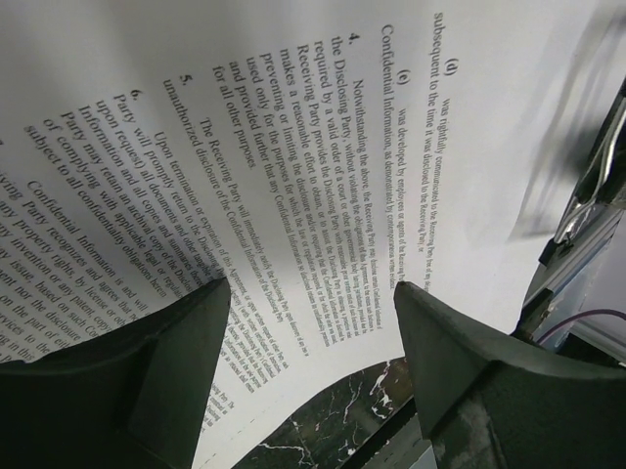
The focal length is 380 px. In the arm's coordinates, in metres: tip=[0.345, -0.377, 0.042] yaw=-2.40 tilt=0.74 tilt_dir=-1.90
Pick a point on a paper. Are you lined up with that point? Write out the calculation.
Paper: at (320, 153)
Where the gripper would land if lowered straight down: (278, 262)
Offset right in the picture ~ 0.019 m
Offset up in the picture ~ 0.045 m
Picture right, in the arm's axes = (cos(yaw), sin(yaw)) = (cos(-2.40), sin(-2.40)) = (-0.737, -0.675)
Picture up, in the arm's axes = (-sin(yaw), cos(yaw)) = (0.675, -0.737)
Move = offset right * picture right + offset up * picture up = 0.019 * (-0.737, -0.675) + 0.045 * (0.675, -0.737) = (0.016, -0.046) m
Goal = tip + move = (0.345, -0.377) + (0.016, -0.046) = (0.361, -0.423) m
Length of the move = sqrt(0.016**2 + (-0.046)**2) = 0.049 m
Lined up (within 0.02 m)? 0.049 >= 0.02, so no
